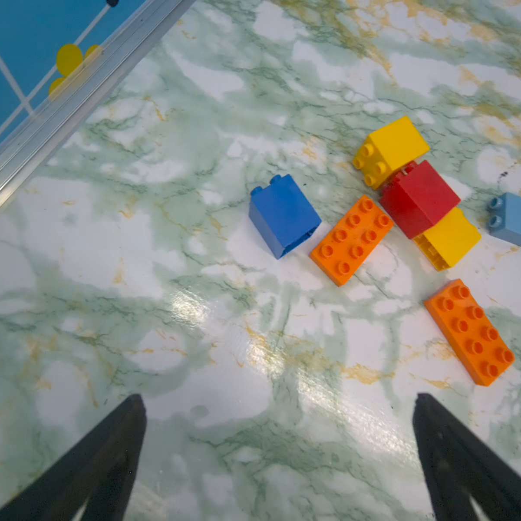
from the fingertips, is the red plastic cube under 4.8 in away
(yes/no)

No

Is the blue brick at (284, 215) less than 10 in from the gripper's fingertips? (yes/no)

Yes

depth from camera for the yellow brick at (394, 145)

Close to 8.6 in.

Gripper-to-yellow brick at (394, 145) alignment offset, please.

3.6 in to the right and 2.0 in up should do it.

